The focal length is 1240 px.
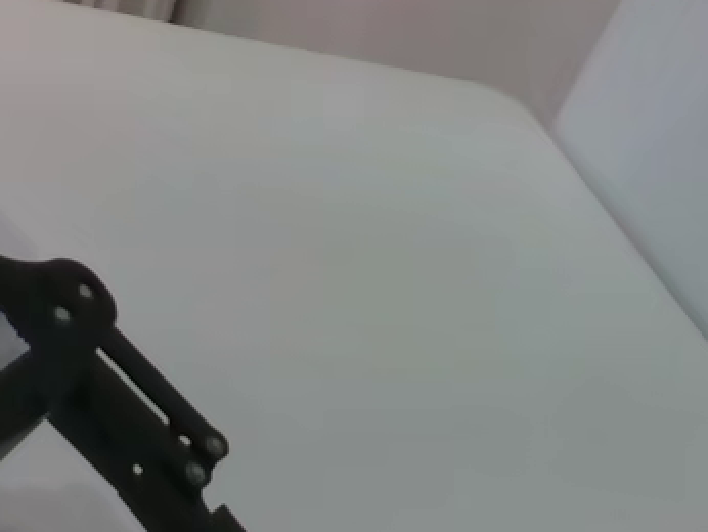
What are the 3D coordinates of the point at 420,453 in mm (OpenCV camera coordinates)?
(21, 60, 391)

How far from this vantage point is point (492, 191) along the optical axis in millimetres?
555

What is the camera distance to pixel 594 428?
438 millimetres

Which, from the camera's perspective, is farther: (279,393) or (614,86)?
(614,86)

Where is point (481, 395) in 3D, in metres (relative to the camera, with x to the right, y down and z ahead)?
(0.044, 0.045, 0.428)

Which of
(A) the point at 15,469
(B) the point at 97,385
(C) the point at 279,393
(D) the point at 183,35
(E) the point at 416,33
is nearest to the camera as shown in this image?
(B) the point at 97,385

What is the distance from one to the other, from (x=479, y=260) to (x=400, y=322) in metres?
0.069

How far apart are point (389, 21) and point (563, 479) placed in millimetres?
825

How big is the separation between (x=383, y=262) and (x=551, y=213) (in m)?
0.117

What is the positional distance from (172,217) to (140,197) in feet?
0.049

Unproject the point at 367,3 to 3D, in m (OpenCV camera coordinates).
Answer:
(0.013, -0.253, 1.217)

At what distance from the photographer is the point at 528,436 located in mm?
419

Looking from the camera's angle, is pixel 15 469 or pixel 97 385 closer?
pixel 97 385

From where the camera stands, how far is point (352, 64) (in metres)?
0.606

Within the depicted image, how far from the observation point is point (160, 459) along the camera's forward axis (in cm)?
24.9

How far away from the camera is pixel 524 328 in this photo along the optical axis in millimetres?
474

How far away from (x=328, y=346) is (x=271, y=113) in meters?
0.151

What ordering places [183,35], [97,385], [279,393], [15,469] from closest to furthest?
[97,385] → [15,469] → [279,393] → [183,35]

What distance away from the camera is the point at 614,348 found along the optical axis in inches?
19.15

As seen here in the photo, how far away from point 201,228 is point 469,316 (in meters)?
0.105

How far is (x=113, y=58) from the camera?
52.2 cm

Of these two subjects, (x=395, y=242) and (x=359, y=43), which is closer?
(x=395, y=242)

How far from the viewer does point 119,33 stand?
0.541 m
